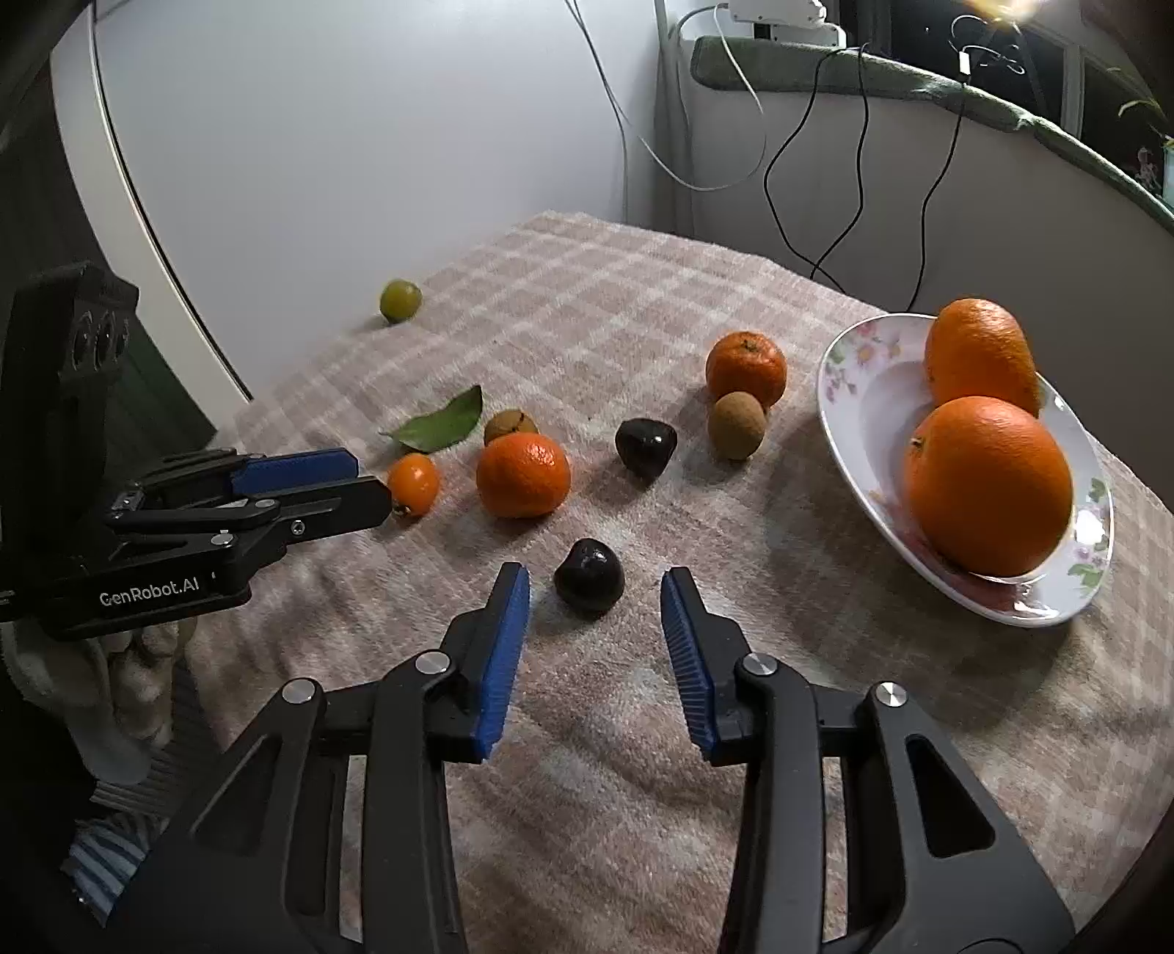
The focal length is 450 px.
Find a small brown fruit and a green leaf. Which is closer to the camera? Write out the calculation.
Small brown fruit: at (736, 424), depth: about 18.2 cm
Green leaf: at (441, 430), depth: about 22.6 cm
Depths: 18.2 < 22.6
Answer: small brown fruit
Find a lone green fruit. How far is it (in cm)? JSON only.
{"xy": [400, 299], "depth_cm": 30.8}
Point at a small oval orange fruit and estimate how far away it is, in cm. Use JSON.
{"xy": [413, 483], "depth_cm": 18.8}
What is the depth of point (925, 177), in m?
0.318
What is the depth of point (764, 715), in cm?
6.3
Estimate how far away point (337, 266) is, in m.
0.319
